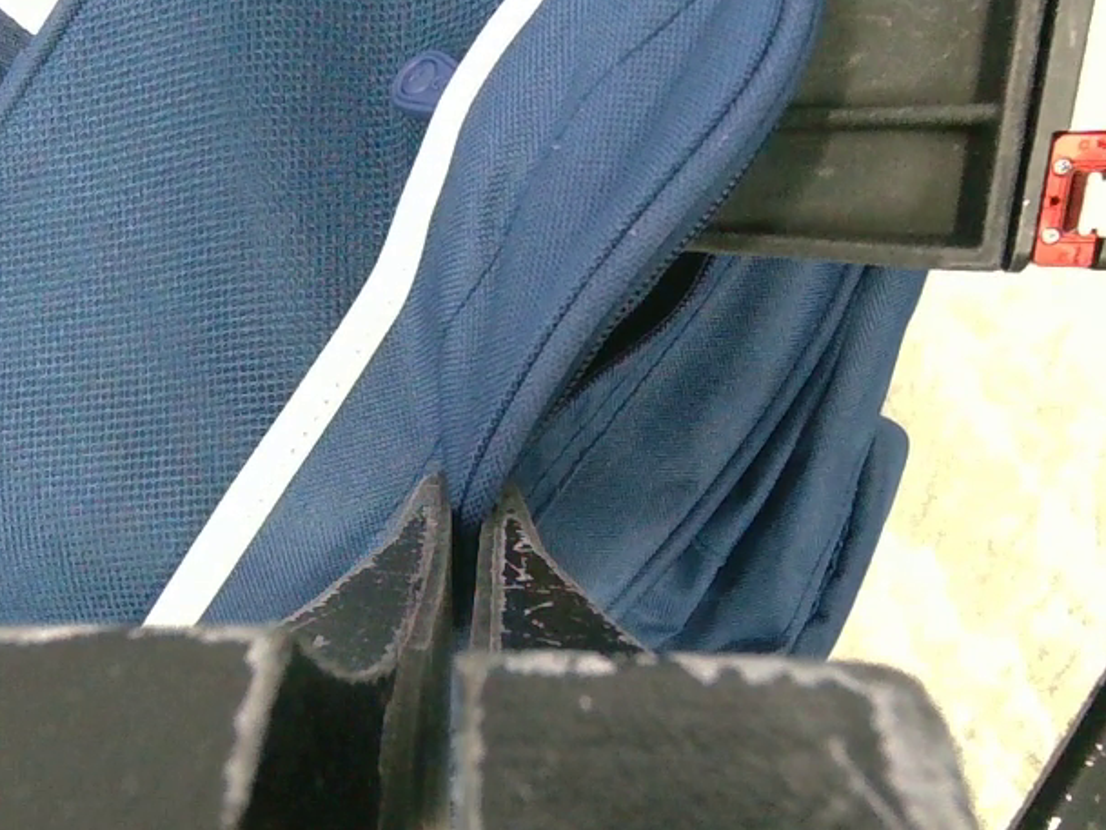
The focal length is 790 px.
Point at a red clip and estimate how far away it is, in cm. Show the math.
Position in the image: (1083, 151)
Opposite edges: (1063, 265), (1086, 133)
Size in the image = √((1086 − 1063)² + (265 − 133)²) = 134 px
True size ≈ 2.0 cm
Depth = focal length × true size ÷ size in the image = 790 × 2.0 ÷ 134 = 11.8 cm
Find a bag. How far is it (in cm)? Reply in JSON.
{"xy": [142, 260], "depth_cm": 17.3}
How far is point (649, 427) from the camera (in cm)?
18.3
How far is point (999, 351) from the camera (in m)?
0.271
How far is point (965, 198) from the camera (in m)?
0.125
